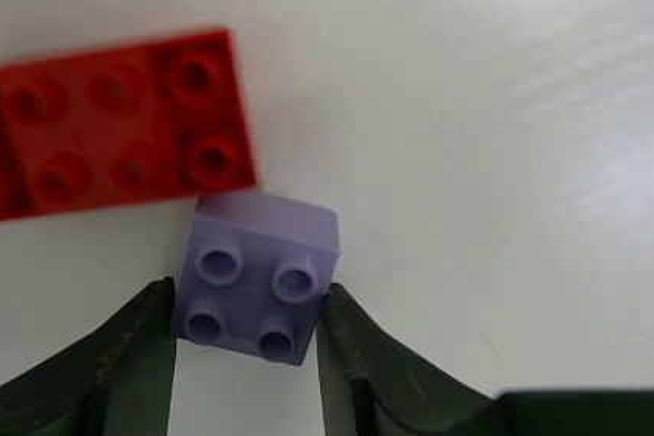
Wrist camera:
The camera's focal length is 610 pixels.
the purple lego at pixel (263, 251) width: 30 mm
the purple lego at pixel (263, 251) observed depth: 124 mm
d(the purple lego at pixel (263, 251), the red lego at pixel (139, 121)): 36 mm
